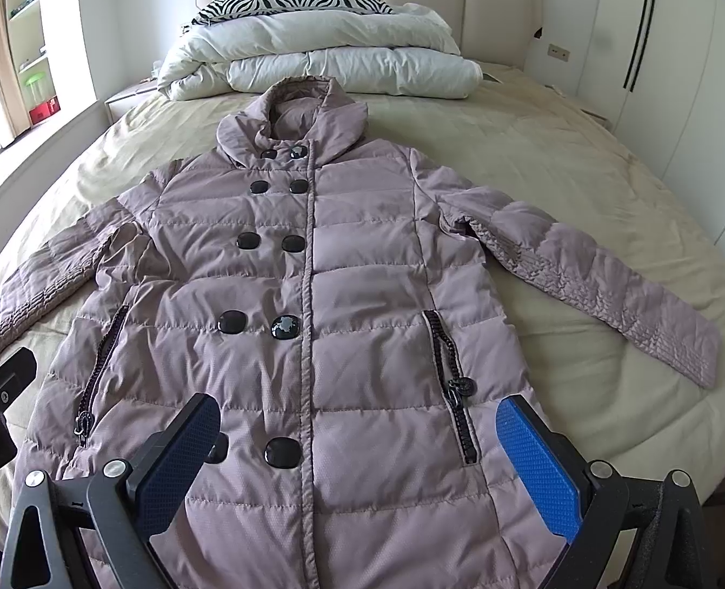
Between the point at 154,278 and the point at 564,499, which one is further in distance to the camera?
the point at 154,278

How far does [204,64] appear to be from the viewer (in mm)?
723

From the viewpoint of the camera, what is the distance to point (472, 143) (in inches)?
26.91

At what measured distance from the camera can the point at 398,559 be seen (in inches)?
7.18

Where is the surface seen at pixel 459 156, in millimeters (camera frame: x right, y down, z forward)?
(202, -288, 632)

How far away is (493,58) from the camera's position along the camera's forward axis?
54.74 inches

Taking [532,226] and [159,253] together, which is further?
[532,226]

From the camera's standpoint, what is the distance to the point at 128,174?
0.565 meters

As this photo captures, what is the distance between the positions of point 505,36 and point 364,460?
200.6 centimetres

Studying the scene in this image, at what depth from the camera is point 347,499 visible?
0.713 ft

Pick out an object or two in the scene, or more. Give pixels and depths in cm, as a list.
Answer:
- bed (611,182): 64.7 cm
- rolled duvet (325,58): 73.7 cm
- collar (292,112): 55.5 cm

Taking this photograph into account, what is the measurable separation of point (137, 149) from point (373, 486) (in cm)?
87.9

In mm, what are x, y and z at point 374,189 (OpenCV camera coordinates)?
(17, -153, 469)

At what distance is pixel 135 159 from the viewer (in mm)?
606

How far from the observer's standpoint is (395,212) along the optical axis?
17.16 inches

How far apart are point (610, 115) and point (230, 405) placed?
2.419 m

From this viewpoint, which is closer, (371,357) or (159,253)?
(371,357)

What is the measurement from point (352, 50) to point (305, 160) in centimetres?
50.8
